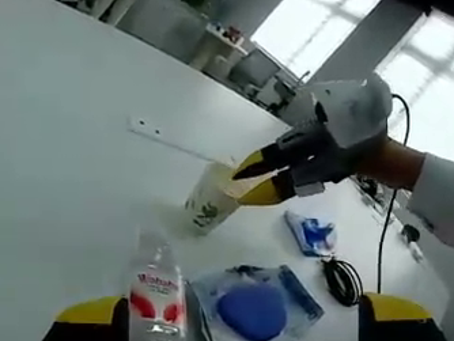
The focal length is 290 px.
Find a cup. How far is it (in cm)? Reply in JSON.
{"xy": [215, 196], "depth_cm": 34.7}
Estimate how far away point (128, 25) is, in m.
1.33
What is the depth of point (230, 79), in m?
3.19
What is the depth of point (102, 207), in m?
0.30
